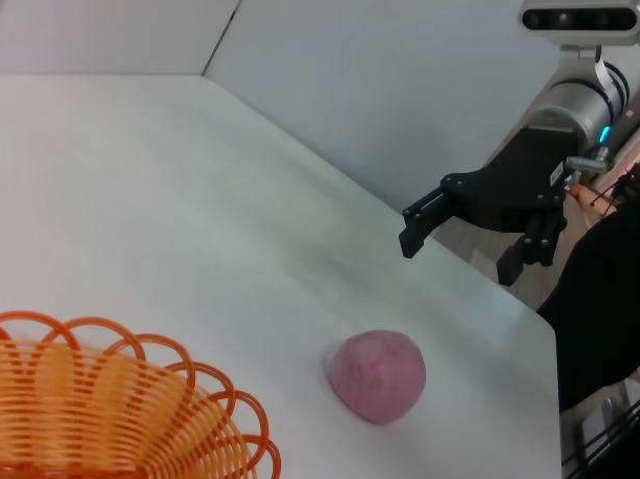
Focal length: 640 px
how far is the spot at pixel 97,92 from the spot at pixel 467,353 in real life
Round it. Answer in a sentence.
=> Between the spot at pixel 467,353 and the spot at pixel 97,92, the distance is 45 cm.
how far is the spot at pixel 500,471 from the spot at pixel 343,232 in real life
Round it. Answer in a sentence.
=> Between the spot at pixel 343,232 and the spot at pixel 500,471, the distance is 31 cm.
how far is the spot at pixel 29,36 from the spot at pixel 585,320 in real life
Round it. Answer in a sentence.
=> Between the spot at pixel 585,320 and the spot at pixel 29,36, the distance is 90 cm.
